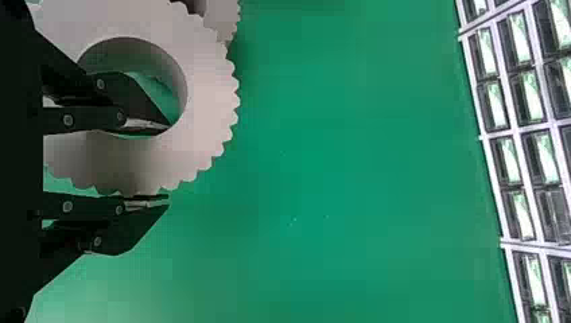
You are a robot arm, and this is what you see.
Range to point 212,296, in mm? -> 257mm, roughly.
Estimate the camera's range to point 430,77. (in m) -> The depth is 0.419m.
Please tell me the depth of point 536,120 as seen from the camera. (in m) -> Approximately 0.380m.
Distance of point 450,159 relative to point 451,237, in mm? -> Approximately 109mm.
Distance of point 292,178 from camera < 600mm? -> Yes
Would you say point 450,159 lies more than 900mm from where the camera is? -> No
